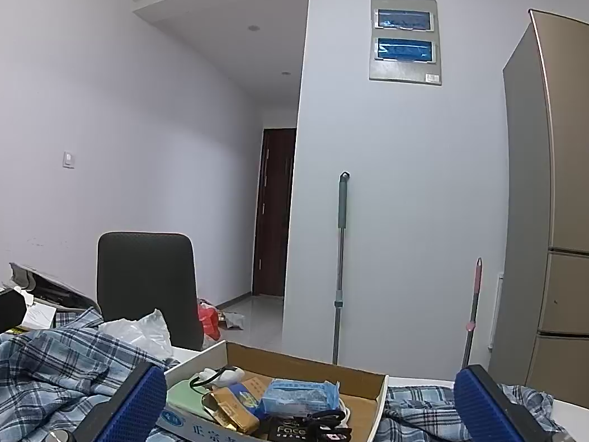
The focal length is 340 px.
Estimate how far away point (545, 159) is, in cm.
84.4
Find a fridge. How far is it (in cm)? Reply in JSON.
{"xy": [580, 297], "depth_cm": 79.2}
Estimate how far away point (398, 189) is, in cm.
138.7
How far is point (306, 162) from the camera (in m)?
1.474
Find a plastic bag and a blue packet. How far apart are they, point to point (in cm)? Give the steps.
Plastic bag: at (148, 333), depth ≈ 50.6 cm
Blue packet: at (291, 399), depth ≈ 32.9 cm
Gap across the image ≈ 24.1 cm
Depth gap = 50.6 - 32.9 = 17.7 cm
Distance = sqrt(gap across the image^2 + depth gap^2) = sqrt(24.1^2 + 17.7^2) = 29.9 cm
